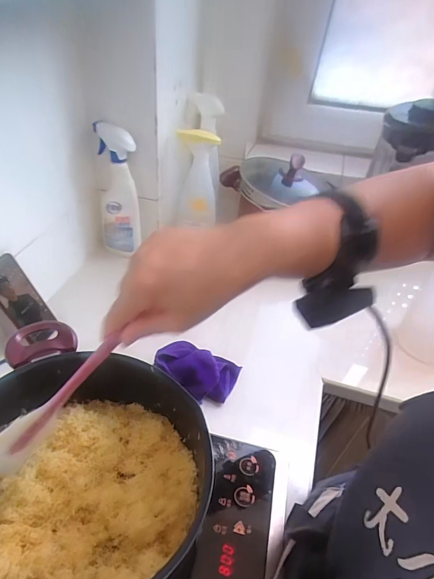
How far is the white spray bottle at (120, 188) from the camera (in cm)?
79.6
